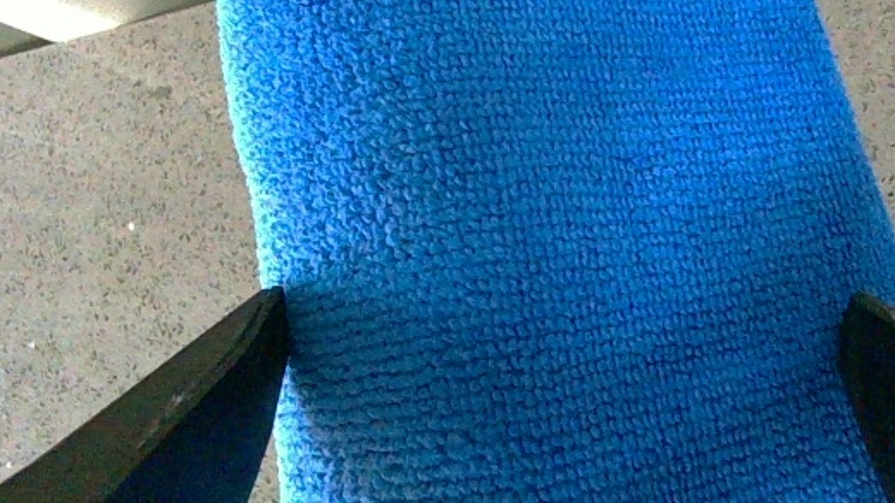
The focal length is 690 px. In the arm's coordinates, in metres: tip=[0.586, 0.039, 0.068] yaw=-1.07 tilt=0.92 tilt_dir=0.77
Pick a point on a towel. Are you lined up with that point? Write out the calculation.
Towel: at (574, 224)
Where the gripper would land if lowered vertically: (554, 318)
Error right in the image: about 0.004 m
Error up in the image: about 0.012 m
Image right, in the arm's axes = (cos(yaw), sin(yaw)) = (cos(-1.07), sin(-1.07)) = (0.480, -0.877)
Image up, in the arm's axes = (-sin(yaw), cos(yaw)) = (0.877, 0.480)
Move = error right * image right + error up * image up = 0.004 * (0.480, -0.877) + 0.012 * (0.877, 0.480) = (0.012, 0.002) m
Target = tip + move = (0.586, 0.039) + (0.012, 0.002) = (0.598, 0.041) m
Distance to move = sqrt(0.012^2 + 0.002^2) = 0.012 m
Lined up (within 0.02 m)? 0.012 < 0.02, so yes
